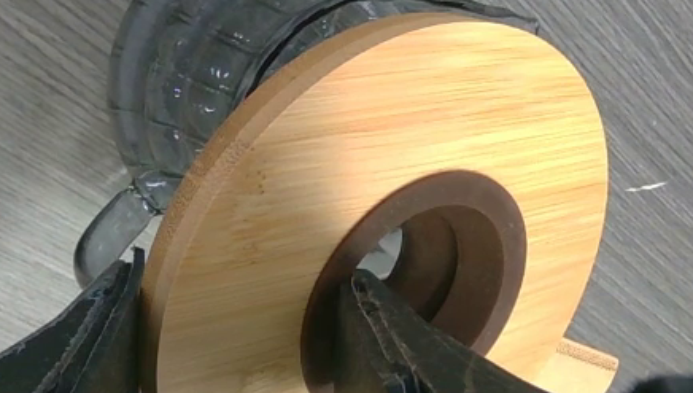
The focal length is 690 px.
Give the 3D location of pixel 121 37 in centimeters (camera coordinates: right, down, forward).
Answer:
(-7.4, -5.2, 21.8)

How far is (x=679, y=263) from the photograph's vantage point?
0.380 m

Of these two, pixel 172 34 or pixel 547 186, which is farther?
pixel 172 34

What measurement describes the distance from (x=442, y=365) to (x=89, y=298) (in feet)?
0.197

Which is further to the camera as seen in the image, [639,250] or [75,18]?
[639,250]

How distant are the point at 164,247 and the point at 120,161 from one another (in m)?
0.131

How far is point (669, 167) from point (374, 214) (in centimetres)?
26.7

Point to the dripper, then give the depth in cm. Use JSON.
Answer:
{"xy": [410, 175], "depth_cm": 13.5}

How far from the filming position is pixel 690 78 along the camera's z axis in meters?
0.340

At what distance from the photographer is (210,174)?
113 millimetres

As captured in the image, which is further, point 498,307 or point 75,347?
point 498,307

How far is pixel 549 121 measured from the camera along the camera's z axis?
154mm

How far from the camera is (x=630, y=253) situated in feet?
1.188

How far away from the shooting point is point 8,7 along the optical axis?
0.668ft

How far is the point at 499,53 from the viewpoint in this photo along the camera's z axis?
13.8 centimetres

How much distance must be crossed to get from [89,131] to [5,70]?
3.4cm

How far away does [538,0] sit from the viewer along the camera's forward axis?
11.41 inches

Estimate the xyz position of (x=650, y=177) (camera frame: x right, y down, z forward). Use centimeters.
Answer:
(14.4, -0.9, 35.0)
